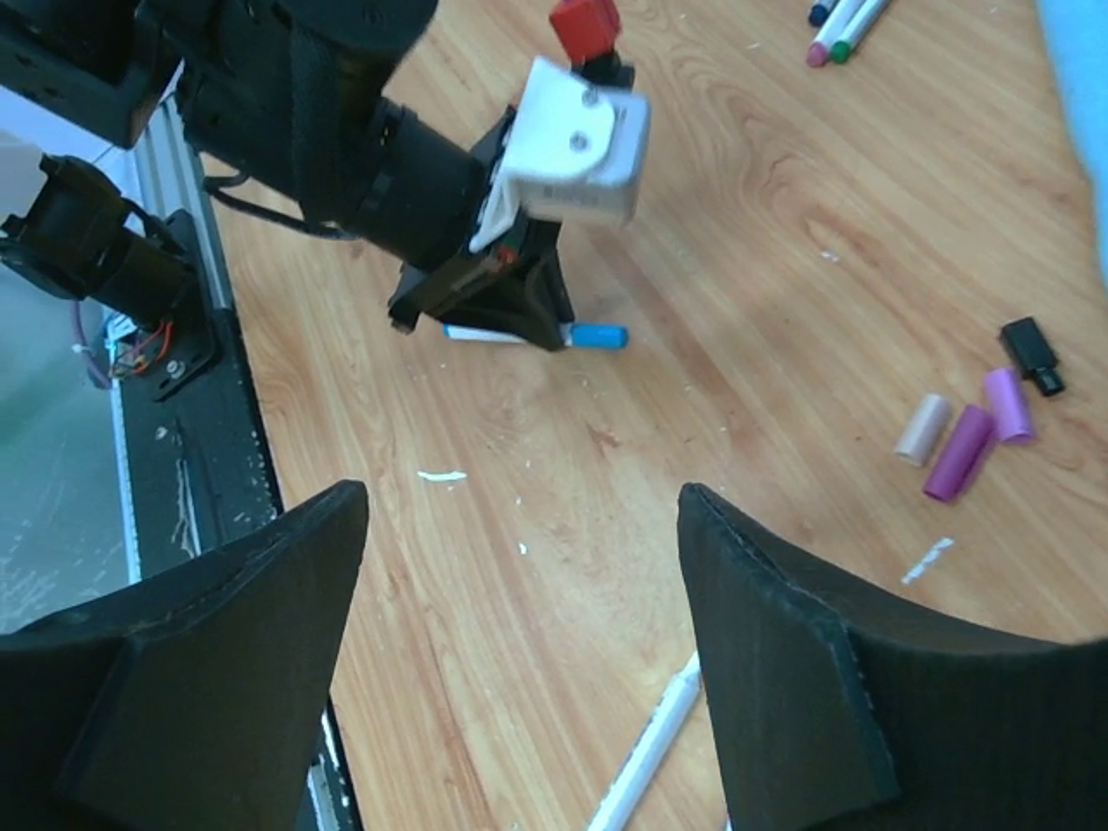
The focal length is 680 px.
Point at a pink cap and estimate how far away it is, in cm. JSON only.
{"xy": [1006, 397], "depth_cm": 27.5}
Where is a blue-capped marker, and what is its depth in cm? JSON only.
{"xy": [582, 336], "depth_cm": 37.7}
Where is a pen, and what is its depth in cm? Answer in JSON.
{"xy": [682, 688], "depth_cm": 29.0}
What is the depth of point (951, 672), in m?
0.049
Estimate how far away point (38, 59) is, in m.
0.215
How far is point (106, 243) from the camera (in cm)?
49.2
